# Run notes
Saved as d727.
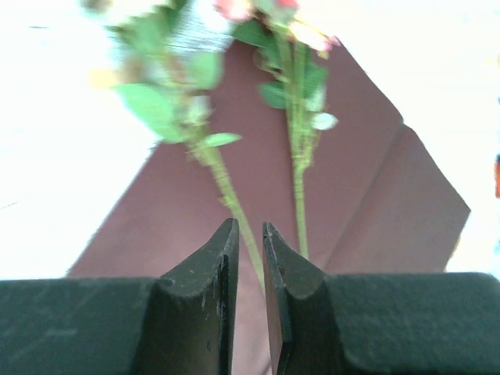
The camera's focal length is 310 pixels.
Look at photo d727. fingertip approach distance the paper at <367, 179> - 19.8 centimetres
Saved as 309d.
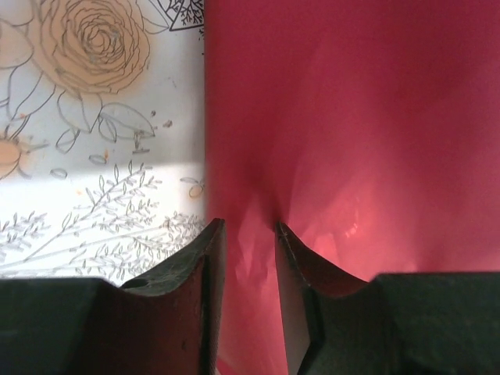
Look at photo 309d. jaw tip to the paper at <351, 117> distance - 7.8 centimetres
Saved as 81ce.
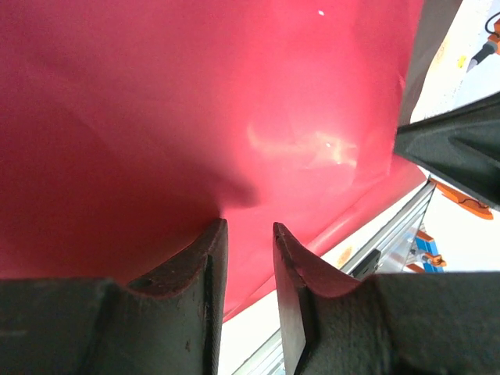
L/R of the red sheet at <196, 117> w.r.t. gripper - left
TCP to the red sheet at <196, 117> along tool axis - 1.1 centimetres
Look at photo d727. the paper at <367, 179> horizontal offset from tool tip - 16.1 centimetres to the right
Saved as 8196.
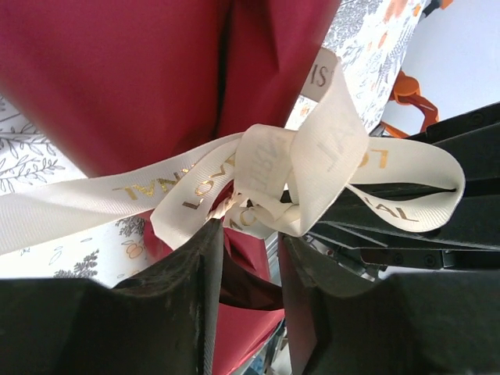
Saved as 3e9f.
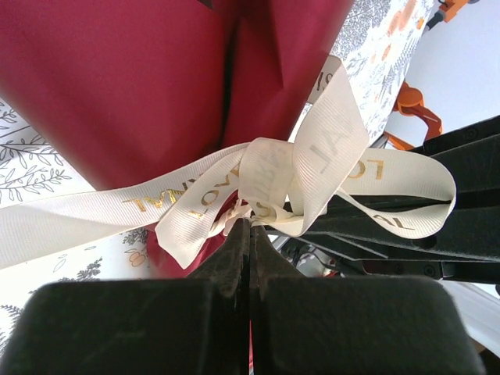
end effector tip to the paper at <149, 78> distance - 8.0 centimetres
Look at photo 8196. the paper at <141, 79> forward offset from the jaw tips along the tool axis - 1.6 centimetres
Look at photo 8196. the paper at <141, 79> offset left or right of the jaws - 3.9 centimetres to the left
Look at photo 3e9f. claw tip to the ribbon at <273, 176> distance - 2.9 centimetres
